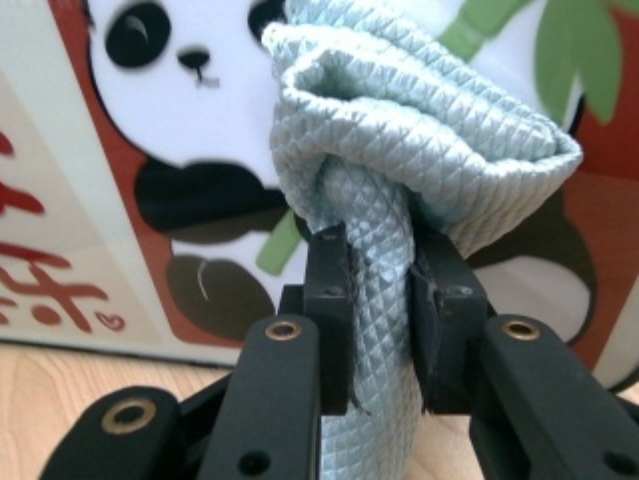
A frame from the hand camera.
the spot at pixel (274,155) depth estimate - 8.7 cm
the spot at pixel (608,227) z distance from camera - 10.1 cm
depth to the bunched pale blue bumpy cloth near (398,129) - 7.1 cm
